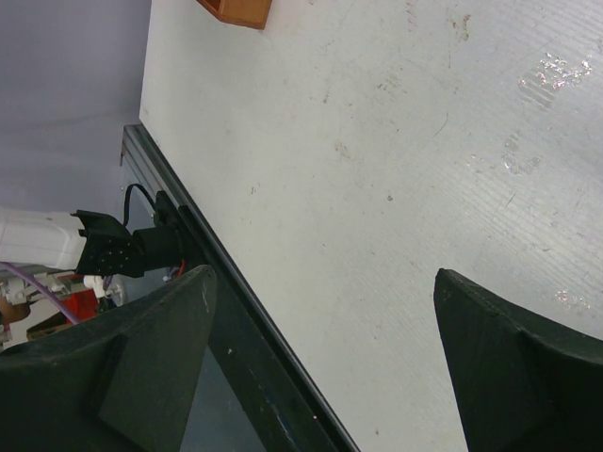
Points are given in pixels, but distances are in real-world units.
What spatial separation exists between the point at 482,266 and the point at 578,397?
0.706ft

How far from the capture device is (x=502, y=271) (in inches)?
9.86

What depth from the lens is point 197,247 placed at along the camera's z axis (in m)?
0.59

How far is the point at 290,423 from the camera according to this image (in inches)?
18.44

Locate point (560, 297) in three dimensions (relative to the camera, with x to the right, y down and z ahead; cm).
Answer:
(15.0, 4.1, 22.5)

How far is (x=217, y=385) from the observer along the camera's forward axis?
0.62m

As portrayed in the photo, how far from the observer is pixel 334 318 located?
0.39 m

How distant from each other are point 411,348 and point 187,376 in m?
0.24

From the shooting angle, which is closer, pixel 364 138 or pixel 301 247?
pixel 364 138

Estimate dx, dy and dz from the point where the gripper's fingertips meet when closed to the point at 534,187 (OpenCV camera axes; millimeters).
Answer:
(128, -40, 79)

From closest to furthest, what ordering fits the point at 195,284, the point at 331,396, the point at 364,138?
the point at 195,284 < the point at 364,138 < the point at 331,396

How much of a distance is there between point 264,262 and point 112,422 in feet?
1.28

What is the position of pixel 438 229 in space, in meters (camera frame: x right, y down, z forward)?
(0.097, 0.002, 0.284)

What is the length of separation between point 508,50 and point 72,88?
0.69 m

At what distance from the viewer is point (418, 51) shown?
278 millimetres

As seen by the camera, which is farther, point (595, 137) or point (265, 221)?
point (265, 221)

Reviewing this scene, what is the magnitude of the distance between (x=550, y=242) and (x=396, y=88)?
15.1 centimetres

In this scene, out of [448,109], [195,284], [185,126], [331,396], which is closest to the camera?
[195,284]

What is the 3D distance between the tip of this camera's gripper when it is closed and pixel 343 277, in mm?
225

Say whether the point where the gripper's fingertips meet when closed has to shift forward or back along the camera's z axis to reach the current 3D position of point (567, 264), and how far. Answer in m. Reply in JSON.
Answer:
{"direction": "forward", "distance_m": 0.070}

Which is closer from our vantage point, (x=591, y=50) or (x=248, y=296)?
(x=591, y=50)

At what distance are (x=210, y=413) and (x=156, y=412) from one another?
0.62m

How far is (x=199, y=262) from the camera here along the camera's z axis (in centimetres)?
59.1

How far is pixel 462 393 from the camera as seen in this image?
0.11 meters

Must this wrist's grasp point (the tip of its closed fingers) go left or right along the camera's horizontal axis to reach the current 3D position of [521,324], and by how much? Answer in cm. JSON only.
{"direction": "right", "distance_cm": 4.0}

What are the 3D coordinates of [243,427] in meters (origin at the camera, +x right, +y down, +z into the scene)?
(-0.079, 0.279, 0.569)

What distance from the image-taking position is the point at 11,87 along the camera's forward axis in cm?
65.1
